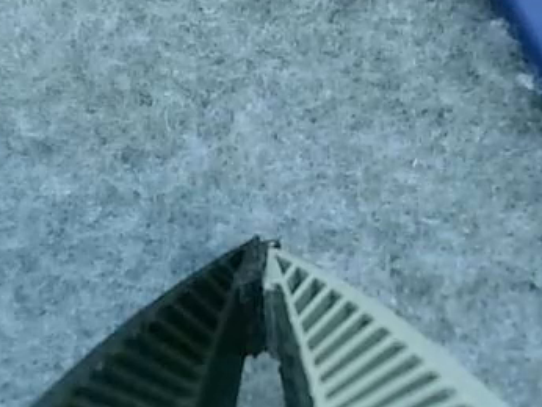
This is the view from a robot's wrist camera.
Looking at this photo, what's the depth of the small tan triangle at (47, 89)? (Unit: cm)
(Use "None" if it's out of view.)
None
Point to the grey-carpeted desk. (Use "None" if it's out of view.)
(3, 110)
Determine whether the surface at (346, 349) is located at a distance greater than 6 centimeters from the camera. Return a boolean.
True
